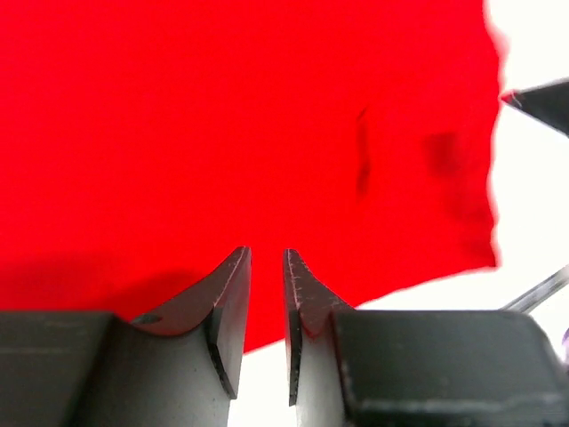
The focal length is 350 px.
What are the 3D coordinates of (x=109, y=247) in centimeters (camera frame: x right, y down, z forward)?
(-8.5, 1.6, 17.5)

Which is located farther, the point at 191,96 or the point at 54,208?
the point at 191,96

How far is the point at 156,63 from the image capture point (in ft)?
0.59

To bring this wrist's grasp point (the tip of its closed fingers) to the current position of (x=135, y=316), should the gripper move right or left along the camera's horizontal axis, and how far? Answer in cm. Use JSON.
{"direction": "left", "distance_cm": 2.6}

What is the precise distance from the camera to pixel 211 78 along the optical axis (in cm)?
19.7

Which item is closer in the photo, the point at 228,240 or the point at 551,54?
the point at 228,240

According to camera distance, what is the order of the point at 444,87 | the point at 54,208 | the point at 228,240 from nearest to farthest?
the point at 54,208 < the point at 228,240 < the point at 444,87

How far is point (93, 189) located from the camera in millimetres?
168

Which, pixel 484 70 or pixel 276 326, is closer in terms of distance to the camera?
pixel 276 326

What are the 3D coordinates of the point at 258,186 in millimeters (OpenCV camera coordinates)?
(-12, -19, 223)

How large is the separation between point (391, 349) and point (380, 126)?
0.862ft

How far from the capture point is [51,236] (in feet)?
0.53

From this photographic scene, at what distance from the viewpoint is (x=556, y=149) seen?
0.52 m

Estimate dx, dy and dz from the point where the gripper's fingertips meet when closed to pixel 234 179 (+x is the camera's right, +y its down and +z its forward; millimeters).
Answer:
(-21, -40, 63)

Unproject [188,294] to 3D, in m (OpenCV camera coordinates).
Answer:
(-0.024, 0.021, 0.096)

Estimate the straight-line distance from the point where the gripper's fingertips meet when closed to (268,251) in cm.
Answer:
8.3

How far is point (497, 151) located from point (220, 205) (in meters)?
0.36

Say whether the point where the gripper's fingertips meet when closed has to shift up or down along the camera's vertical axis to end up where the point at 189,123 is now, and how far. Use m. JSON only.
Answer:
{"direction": "up", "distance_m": 0.069}

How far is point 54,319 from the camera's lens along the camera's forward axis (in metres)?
0.04

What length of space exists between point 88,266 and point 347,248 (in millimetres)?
181

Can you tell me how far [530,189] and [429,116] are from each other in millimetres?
275

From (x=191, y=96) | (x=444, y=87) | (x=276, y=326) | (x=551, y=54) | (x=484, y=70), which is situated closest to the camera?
(x=191, y=96)

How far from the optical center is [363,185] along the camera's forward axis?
10.90 inches

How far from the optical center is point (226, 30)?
0.20m

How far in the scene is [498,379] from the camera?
1.17 inches

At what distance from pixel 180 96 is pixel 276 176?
0.08 metres

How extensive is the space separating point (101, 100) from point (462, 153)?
0.33m
